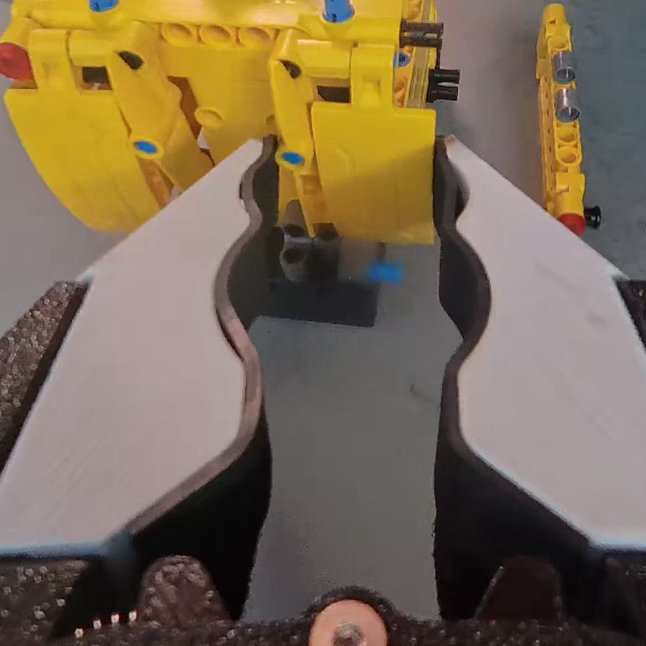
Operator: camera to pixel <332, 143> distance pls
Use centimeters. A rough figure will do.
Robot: 13
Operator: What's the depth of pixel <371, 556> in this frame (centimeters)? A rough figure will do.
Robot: 18
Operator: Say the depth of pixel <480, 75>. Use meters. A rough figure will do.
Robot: 0.24
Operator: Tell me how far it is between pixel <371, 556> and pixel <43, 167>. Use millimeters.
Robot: 121
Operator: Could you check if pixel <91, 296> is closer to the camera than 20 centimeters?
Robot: Yes
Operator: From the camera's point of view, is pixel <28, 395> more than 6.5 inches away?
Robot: No
